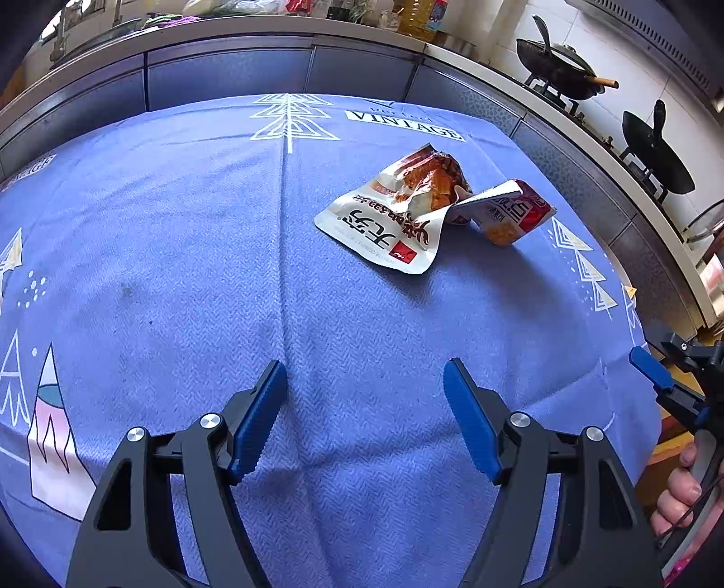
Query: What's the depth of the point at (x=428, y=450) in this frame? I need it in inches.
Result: Approximately 5in.
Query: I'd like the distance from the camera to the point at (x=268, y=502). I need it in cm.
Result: Close to 9cm.
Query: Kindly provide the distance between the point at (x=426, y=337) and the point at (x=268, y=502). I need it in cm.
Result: That's roughly 12cm.
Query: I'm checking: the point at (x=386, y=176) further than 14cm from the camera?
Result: Yes.
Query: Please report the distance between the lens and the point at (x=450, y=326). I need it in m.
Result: Around 0.16m.
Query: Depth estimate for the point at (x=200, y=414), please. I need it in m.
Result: The depth is 0.10m.
